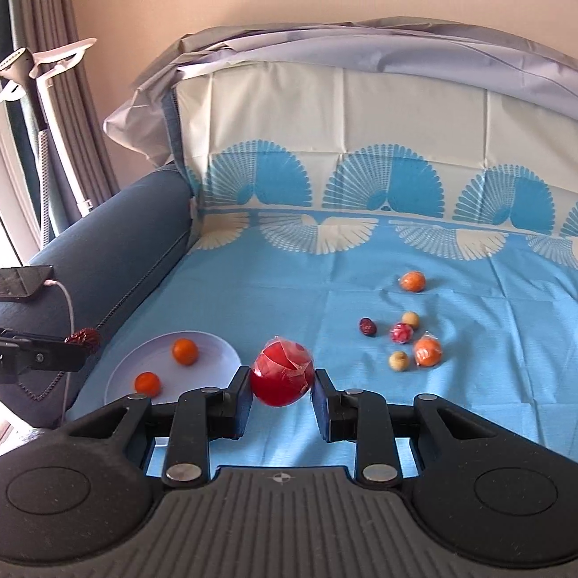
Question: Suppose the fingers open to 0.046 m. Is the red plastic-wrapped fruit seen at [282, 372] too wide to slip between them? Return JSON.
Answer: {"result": false}

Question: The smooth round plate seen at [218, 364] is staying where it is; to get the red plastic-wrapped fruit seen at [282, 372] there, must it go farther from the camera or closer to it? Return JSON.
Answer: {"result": "farther"}

